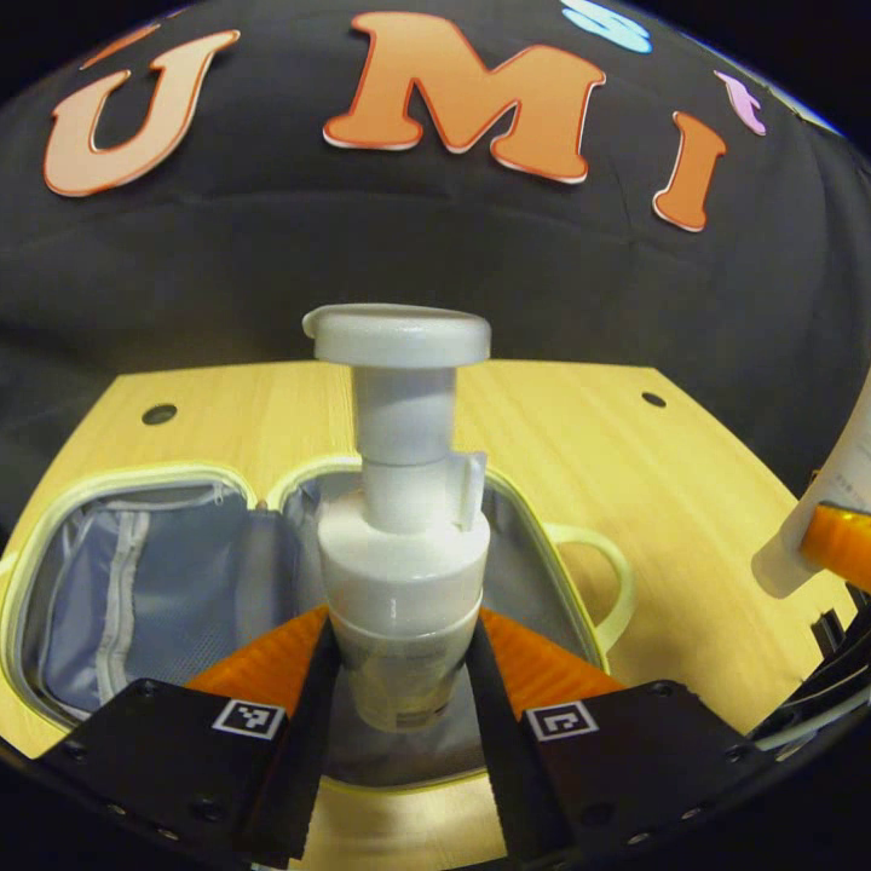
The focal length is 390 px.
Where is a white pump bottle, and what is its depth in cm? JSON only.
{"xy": [403, 530], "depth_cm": 9.2}
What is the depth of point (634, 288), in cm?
57.1
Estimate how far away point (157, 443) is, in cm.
41.3
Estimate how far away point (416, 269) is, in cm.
52.0
